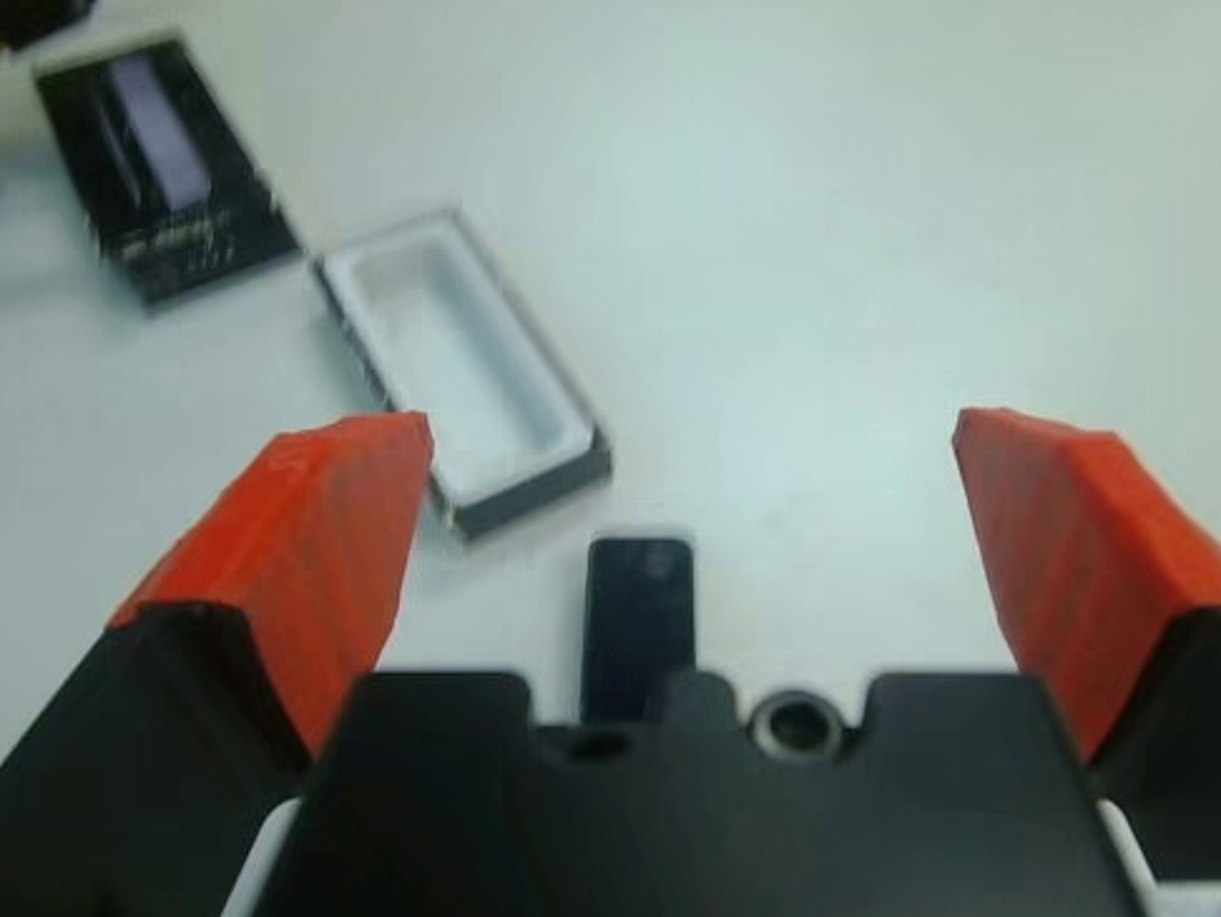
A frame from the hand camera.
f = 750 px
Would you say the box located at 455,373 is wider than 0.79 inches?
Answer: yes
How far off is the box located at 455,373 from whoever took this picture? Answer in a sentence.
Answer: Its depth is about 9.1 inches.
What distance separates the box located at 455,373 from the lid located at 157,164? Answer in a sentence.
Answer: I'd say 4.7 inches.
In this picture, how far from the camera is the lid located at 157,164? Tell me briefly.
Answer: About 9.3 inches from the camera.
